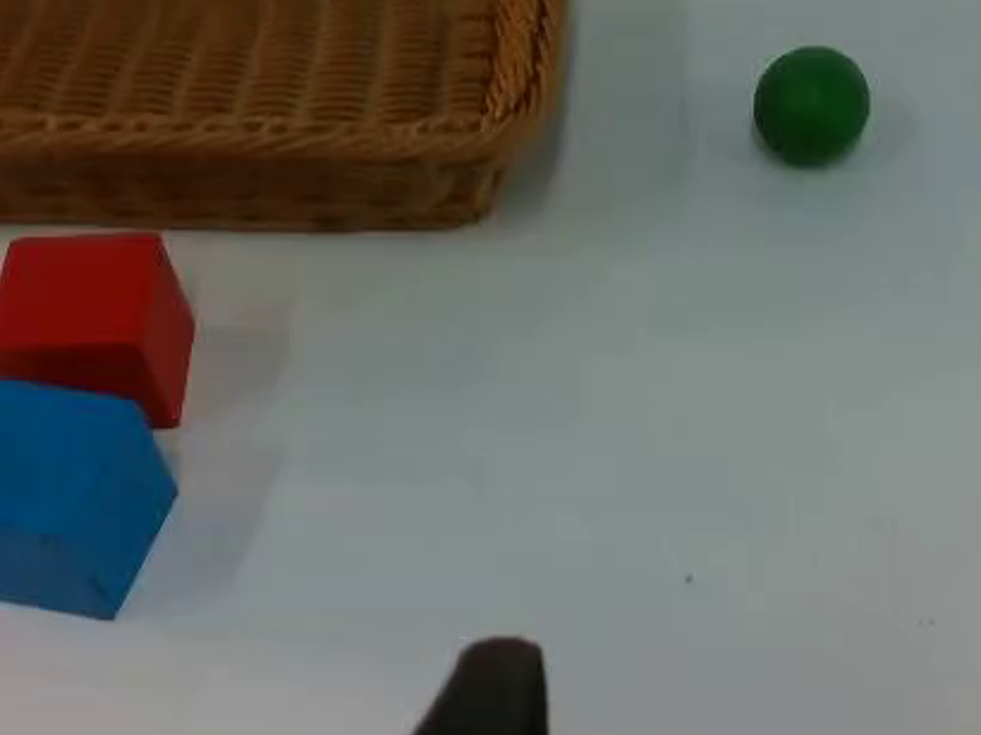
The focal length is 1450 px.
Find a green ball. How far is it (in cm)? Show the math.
Location: (812, 106)
Opposite edges: (811, 46), (811, 166)
Span in the image = 166 − 46 = 120 px
Physical span ≈ 4.5 cm
Distance = focal length × physical span ÷ span in the image = 1450 × 4.5 ÷ 120 = 54.4 cm
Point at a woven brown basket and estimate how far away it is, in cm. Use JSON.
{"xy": [534, 39], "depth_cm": 52.4}
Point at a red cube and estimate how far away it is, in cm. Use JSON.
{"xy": [84, 322], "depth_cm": 45.9}
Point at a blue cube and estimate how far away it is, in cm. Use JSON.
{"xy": [44, 496], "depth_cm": 41.5}
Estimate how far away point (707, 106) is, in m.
0.592
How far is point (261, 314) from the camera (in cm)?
52.5
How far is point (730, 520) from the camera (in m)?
0.464
